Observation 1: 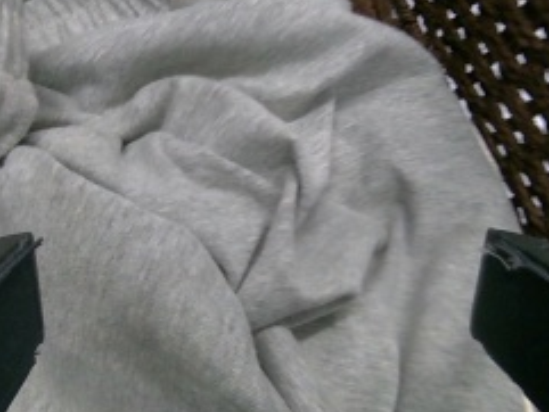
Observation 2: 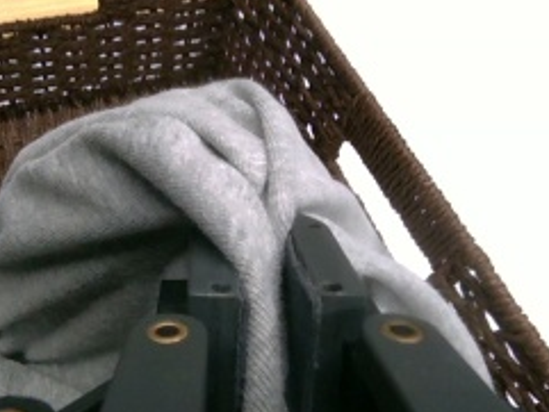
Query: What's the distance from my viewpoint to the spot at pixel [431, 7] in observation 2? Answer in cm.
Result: Around 50.7 cm.
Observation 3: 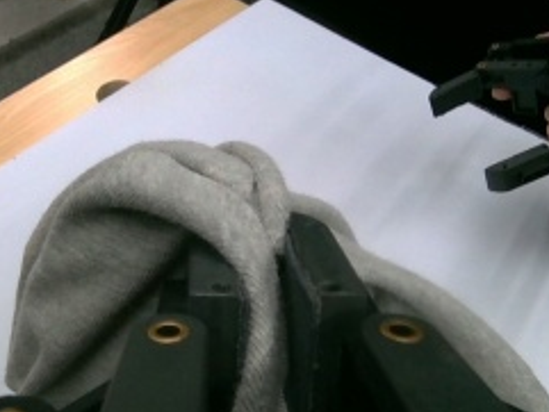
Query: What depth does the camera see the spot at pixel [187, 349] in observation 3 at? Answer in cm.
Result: Around 6.7 cm.
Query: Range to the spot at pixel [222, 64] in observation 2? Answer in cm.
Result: Its depth is about 35.7 cm.
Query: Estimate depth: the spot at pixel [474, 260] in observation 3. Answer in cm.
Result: Somewhere near 46.3 cm.
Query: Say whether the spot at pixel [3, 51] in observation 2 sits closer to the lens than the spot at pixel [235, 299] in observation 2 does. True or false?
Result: false
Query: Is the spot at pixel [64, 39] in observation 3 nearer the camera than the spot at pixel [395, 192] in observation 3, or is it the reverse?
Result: That's the spot at pixel [395, 192] in observation 3.
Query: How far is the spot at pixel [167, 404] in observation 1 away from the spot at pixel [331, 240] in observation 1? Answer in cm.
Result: roughly 7.3 cm
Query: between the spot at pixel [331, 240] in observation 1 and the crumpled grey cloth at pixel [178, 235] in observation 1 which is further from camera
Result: The spot at pixel [331, 240] in observation 1 is the farther one.
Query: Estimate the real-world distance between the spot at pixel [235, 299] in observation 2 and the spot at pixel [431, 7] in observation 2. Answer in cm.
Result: Around 50.0 cm, point to point.
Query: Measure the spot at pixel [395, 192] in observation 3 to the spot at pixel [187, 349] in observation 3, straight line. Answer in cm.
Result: Estimated: 45.1 cm.
